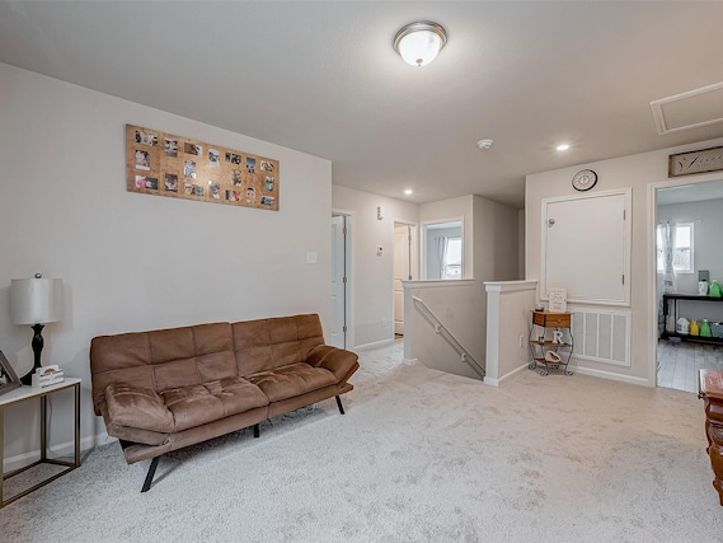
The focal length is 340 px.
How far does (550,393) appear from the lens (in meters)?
3.35

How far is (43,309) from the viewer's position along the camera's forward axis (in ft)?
6.52

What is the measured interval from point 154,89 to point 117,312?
5.20 feet

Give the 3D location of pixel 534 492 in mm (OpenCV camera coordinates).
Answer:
(933, 1193, 1833)

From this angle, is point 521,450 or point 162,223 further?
point 162,223

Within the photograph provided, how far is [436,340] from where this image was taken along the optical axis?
15.4 feet

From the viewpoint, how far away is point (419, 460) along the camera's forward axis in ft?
7.05

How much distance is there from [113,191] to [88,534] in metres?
2.06

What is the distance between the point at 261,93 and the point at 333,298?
325 cm

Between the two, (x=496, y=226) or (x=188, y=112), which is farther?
(x=496, y=226)

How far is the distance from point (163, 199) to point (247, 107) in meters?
0.97

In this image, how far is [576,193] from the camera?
403 centimetres

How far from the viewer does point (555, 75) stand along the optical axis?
7.05 feet

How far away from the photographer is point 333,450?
2.28 m

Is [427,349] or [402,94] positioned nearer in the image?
[402,94]

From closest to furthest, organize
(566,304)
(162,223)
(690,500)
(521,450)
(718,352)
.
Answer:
(690,500)
(521,450)
(162,223)
(566,304)
(718,352)

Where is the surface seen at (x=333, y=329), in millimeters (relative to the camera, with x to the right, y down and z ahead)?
(-420, 883, 5157)

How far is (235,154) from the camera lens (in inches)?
122

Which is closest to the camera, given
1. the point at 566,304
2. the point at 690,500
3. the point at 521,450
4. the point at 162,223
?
the point at 690,500

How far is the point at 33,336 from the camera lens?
7.01 ft

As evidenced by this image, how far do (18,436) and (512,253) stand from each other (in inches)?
278

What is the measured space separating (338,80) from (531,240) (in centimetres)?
329

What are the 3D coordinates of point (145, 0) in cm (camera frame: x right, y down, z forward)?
(-100, -126, 160)
